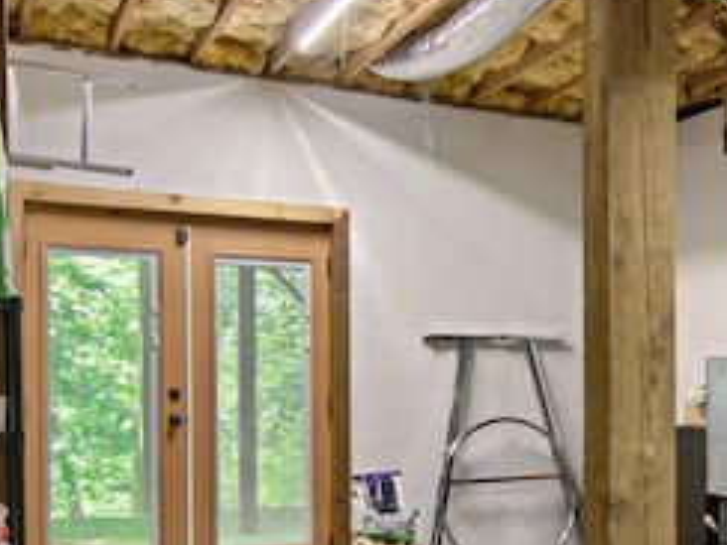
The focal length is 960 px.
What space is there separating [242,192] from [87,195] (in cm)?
81

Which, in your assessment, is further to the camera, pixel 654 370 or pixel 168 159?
pixel 168 159

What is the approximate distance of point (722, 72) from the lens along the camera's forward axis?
5.22 metres

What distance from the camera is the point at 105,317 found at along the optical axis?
202 inches

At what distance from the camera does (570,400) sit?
19.3 feet

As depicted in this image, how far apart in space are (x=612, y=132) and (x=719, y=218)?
438cm

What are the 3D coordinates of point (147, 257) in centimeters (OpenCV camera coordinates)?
(-111, -6, 522)

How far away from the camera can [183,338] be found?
5.21m

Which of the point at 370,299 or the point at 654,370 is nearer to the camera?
the point at 654,370

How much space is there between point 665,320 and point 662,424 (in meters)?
0.18

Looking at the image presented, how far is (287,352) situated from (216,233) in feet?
2.49

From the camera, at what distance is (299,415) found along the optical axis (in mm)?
5446

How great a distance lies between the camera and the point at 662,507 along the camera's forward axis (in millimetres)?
1578

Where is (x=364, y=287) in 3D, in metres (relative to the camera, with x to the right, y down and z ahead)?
(0.02, 0.10, 5.57)

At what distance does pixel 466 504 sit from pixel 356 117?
7.78 ft

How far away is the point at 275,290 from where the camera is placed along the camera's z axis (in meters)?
5.48

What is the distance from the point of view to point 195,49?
5219 millimetres

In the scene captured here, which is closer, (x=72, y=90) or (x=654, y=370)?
(x=654, y=370)

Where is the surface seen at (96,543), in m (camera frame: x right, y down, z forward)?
(-1.34, 1.39, 4.95)

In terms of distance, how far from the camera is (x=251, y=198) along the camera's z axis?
5415 millimetres

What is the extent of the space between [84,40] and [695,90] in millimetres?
3293
